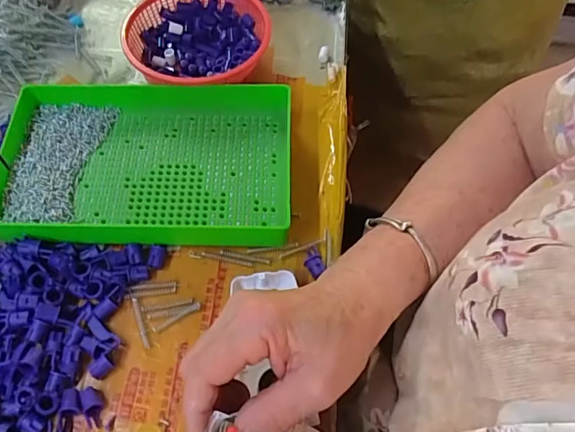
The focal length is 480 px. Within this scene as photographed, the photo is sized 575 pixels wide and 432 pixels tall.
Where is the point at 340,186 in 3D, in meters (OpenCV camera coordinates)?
(0.043, -0.024, 0.408)

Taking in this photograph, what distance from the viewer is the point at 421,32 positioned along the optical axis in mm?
599

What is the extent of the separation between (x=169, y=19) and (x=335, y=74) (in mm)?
176

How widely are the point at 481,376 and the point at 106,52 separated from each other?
45.8 cm

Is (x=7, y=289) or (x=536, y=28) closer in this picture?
(x=7, y=289)

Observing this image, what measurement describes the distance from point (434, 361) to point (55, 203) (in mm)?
310

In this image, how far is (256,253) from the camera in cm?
38.1

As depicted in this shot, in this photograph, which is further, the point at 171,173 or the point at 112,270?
the point at 171,173

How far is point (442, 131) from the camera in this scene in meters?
0.73

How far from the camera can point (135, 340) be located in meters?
0.34

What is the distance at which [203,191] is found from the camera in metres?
0.40

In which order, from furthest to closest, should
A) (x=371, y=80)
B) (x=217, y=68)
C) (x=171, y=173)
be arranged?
(x=371, y=80) > (x=217, y=68) > (x=171, y=173)

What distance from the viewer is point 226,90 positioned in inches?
16.74

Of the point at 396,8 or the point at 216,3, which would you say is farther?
the point at 396,8

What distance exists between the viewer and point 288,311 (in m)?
0.25

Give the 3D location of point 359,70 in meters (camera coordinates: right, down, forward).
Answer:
(0.091, -0.188, 0.649)

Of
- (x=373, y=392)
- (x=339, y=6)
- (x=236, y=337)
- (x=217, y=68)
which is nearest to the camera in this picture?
(x=236, y=337)

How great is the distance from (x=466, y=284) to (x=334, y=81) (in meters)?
0.29

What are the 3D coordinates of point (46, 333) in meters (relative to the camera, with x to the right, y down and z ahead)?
(-0.177, 0.086, 0.327)

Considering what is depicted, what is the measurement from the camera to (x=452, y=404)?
10.23 inches

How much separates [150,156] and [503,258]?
295mm

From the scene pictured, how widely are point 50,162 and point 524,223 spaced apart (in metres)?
0.36

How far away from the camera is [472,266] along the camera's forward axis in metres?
0.25
